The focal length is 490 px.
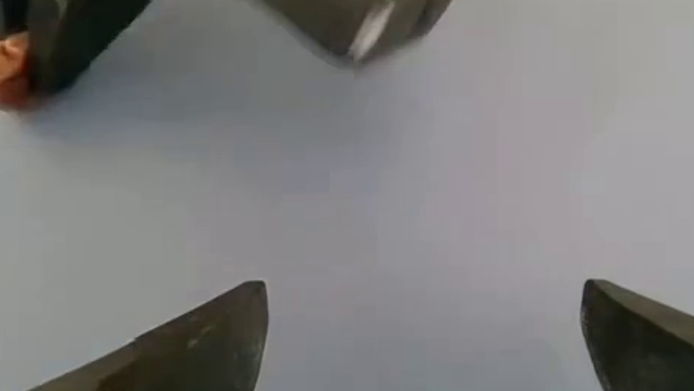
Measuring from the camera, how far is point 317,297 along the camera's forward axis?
0.137m

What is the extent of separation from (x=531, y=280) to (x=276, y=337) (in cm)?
7.4

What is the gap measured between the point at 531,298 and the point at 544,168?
4.1 centimetres

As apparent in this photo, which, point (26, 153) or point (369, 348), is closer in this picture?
point (369, 348)

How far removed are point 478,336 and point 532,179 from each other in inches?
2.00

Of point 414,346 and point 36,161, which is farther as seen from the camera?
point 36,161

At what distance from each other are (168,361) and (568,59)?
5.94 inches

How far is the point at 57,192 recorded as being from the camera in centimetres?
15.2

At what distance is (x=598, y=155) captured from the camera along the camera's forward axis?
14.8cm

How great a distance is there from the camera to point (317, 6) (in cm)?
9.1

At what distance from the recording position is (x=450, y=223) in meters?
0.143

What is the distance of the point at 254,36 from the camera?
0.168 m

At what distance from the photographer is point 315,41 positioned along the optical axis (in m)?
0.095

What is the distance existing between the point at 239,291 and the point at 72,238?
7.5 centimetres

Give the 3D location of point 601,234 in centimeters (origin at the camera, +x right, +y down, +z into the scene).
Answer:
(7.6, 1.1, 13.9)

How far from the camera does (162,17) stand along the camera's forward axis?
0.173 meters

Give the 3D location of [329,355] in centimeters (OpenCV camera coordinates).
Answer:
(-0.5, 4.4, 13.2)

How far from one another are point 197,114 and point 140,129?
0.060 feet

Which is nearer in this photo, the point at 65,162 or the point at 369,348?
the point at 369,348

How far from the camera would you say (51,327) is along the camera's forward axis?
0.454 ft

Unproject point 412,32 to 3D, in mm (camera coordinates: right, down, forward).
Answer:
(13, -33, 99)
